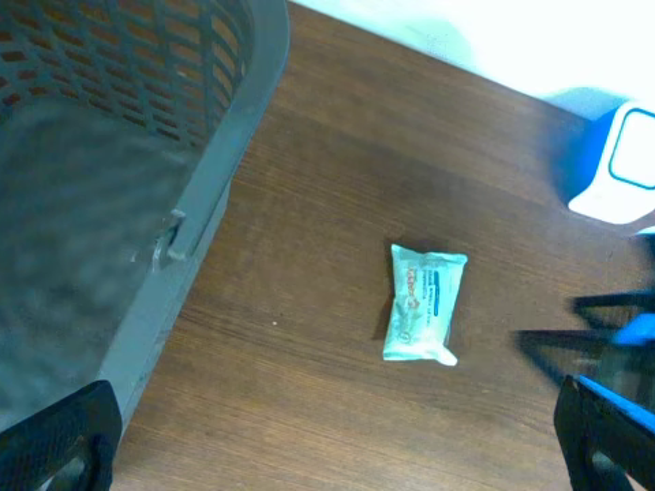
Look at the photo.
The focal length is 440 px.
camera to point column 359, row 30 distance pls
57.3 cm.

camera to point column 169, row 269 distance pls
20.0 cm.

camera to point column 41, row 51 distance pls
39.3 cm.

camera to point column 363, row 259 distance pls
50.7 cm.

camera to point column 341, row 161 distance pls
52.9 cm.

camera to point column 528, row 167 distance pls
56.7 cm.

